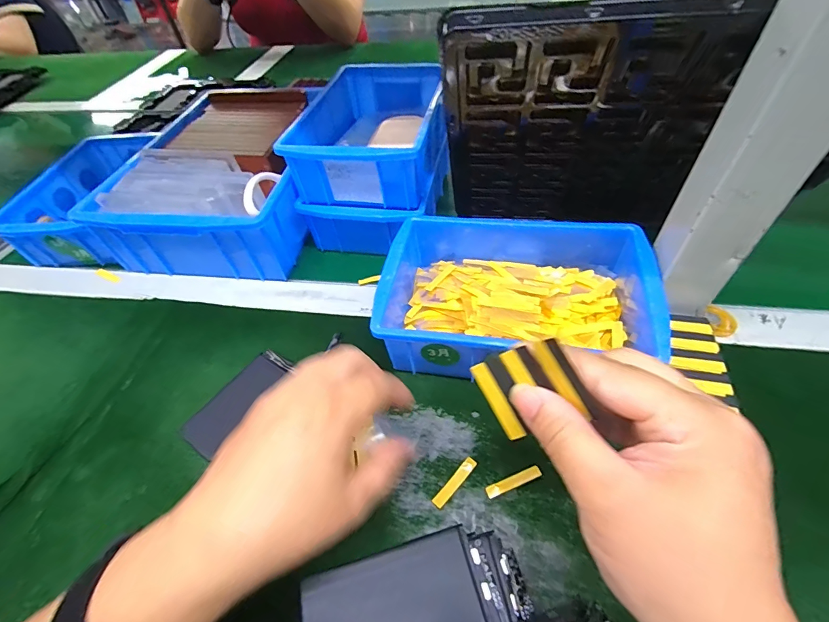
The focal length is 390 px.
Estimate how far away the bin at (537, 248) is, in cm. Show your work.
Edges: (371, 310), (670, 310)
Actual size ≈ 24.5 cm
Size in pixels = 670 − 371 = 299 px
Distance from the camera = focal length × actual size / size in pixels = 390 × 24.5 / 299 = 32.0 cm
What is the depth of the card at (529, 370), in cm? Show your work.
Edges: (541, 339), (587, 419)
Actual size ≈ 4.1 cm
Size in pixels = √((587 − 541)² + (419 − 339)²) = 92 px
Distance from the camera = focal length × actual size / size in pixels = 390 × 4.1 / 92 = 17.4 cm
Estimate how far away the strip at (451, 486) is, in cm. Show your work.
Edges: (473, 459), (435, 506)
Actual size ≈ 4.1 cm
Size in pixels = √((473 − 435)² + (506 − 459)²) = 60 px
Distance from the camera = focal length × actual size / size in pixels = 390 × 4.1 / 60 = 26.6 cm
